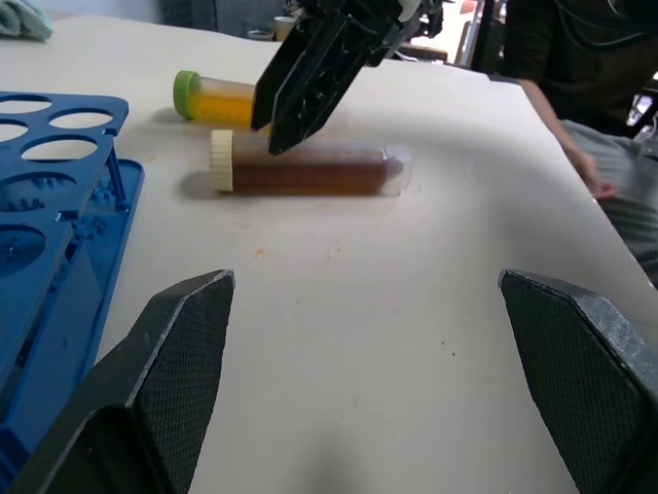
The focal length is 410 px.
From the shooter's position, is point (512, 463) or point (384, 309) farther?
point (384, 309)

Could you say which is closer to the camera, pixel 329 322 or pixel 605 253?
pixel 329 322

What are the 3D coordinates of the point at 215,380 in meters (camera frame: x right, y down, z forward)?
(-0.024, 0.028, 0.086)

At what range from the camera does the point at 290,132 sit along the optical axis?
0.692 ft

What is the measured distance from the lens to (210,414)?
0.08m

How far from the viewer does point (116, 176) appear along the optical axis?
194 millimetres

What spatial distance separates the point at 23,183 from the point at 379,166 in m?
0.17

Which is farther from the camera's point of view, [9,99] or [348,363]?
[9,99]

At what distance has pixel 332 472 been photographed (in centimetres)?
11.9

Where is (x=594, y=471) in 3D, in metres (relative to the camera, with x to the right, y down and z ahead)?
(0.043, 0.037, 0.065)

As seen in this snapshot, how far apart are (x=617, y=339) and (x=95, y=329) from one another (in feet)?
0.50

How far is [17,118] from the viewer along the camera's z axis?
18.3cm

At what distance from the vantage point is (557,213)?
258 millimetres

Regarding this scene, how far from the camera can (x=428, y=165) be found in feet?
0.96

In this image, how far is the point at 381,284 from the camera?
0.612ft

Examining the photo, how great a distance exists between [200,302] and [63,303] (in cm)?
6.1

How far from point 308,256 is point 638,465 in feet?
0.50

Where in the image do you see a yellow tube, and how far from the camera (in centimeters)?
(218, 100), 29.4 centimeters
